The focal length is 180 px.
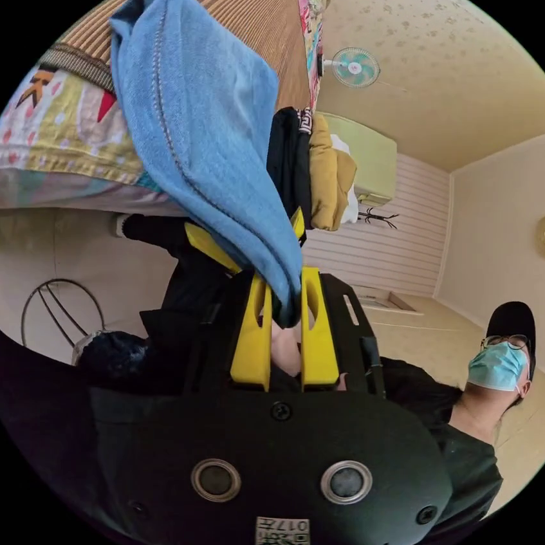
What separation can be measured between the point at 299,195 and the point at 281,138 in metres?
0.153

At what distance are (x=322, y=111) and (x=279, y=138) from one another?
1.897 meters

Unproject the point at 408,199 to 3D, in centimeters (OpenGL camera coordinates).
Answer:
(180.8, 99.7, -189.5)

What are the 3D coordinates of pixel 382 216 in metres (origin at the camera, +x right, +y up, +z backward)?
(1.421, 0.734, -2.025)

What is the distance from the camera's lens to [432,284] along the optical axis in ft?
6.604

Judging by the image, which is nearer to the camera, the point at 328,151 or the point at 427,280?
the point at 328,151

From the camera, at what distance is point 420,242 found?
6.458 ft

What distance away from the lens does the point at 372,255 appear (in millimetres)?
2210

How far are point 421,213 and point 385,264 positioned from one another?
3.000 ft

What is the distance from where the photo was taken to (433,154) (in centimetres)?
145.9

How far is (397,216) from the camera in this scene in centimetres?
199.7

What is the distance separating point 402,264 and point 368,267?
1.672 feet

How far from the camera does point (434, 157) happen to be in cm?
149.6

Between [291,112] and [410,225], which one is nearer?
[291,112]

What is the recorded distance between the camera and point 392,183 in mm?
1715

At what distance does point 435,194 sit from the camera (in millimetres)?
1752

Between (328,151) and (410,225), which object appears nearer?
(328,151)

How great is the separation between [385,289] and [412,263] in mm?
541

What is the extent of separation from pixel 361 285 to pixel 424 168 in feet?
6.433

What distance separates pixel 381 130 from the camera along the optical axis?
1487 mm

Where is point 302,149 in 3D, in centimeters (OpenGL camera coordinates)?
(6.9, 30.3, -38.5)
